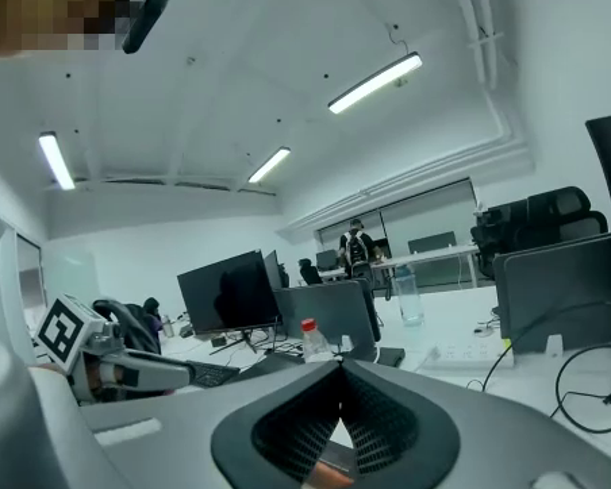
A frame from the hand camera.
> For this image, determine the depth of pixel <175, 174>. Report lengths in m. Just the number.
3.70
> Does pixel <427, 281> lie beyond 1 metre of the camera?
yes
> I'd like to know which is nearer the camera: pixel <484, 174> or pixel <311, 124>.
pixel <484, 174>
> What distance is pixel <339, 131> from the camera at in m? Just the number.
3.62
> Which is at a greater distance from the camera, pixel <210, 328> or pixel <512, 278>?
pixel <210, 328>
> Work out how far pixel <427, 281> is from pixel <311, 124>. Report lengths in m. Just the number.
3.52
